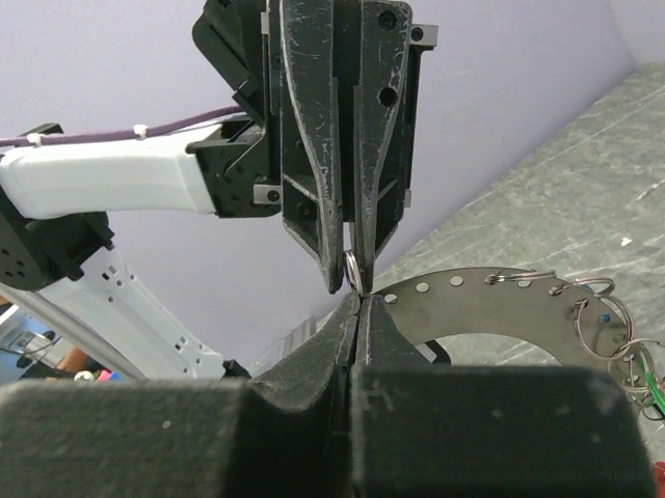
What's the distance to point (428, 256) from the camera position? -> 71.1cm
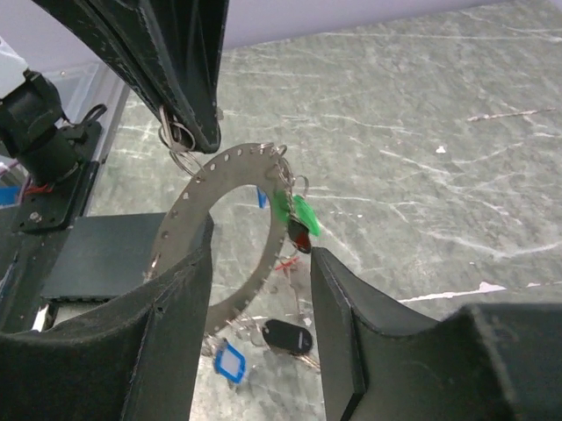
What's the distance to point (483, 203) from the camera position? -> 39.6cm
